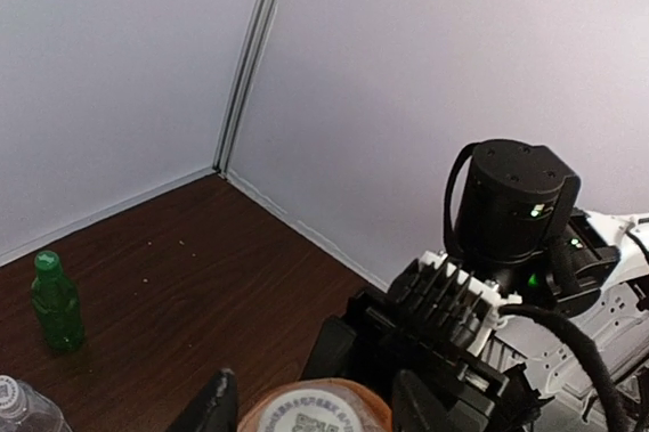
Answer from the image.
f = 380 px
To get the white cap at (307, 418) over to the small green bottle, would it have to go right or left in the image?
left
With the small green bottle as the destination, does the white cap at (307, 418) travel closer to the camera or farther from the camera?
farther
